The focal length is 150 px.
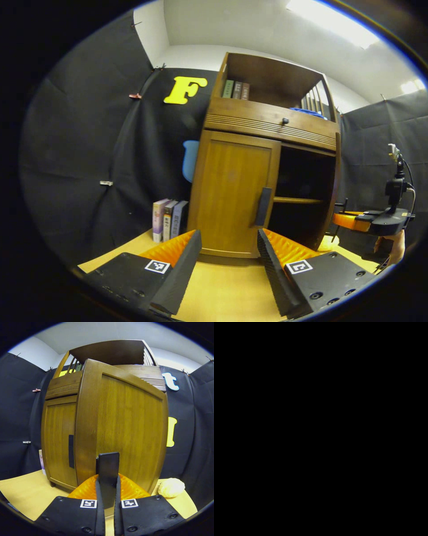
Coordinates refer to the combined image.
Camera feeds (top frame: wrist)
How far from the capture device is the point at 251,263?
45.2 centimetres

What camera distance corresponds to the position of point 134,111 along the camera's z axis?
2.880 ft

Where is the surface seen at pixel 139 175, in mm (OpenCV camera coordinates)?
(-513, 109, 885)

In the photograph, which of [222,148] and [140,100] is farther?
[140,100]

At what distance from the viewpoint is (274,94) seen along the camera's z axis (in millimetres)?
876

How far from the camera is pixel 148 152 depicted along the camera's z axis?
2.920 ft

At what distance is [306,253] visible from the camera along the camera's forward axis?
7.2cm

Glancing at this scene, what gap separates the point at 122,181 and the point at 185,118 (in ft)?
2.170

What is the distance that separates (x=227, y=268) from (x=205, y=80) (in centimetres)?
135.6

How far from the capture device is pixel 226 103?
50.0 centimetres

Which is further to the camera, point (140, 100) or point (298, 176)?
point (140, 100)

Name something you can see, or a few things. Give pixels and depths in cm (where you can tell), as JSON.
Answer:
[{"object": "shelf", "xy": [297, 201], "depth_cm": 45.1}, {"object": "bench", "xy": [222, 290]}]

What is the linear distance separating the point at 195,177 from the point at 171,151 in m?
0.524

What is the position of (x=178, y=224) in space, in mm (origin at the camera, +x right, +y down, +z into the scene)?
(-173, 333, 587)

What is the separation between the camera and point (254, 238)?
439 mm

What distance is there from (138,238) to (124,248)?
0.439 ft

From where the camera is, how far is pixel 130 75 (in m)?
0.739

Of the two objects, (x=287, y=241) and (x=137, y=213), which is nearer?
(x=287, y=241)
